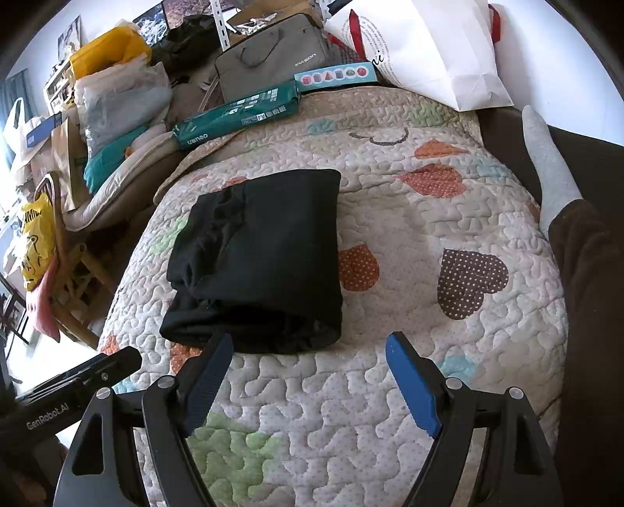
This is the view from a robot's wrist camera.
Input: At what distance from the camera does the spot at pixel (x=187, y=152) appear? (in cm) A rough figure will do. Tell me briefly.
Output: Close to 51 centimeters.
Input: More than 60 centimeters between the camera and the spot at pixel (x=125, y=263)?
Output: yes
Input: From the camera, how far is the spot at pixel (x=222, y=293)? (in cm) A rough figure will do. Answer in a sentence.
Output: It's roughly 16 centimeters from the lens.
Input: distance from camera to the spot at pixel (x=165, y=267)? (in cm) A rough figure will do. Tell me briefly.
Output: Maybe 28 centimeters.
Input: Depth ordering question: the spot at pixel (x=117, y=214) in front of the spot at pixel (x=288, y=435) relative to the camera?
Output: no
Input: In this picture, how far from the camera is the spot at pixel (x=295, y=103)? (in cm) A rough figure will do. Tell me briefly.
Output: Roughly 42 centimeters from the viewpoint.
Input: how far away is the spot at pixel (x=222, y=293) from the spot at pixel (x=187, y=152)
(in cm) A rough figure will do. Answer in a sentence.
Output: I get 53 centimeters.
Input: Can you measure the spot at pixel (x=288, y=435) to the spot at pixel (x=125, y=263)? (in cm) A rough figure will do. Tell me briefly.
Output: Straight line: 118 centimeters.
